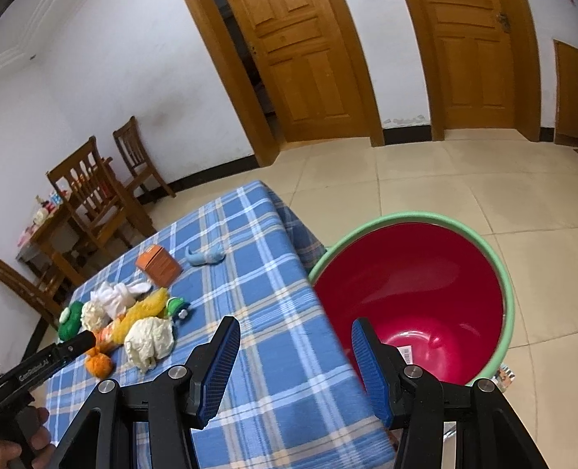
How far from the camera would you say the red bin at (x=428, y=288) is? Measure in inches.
The depth is 13.7 inches.

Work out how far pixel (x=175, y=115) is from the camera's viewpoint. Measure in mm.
Somewhere near 1819 millimetres.

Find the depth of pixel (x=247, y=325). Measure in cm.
It's roughly 24.0 centimetres from the lens.

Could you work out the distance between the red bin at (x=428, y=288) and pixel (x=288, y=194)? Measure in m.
That's roughly 1.276 metres.

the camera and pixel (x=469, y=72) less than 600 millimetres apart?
nope

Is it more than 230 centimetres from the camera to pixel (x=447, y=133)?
nope

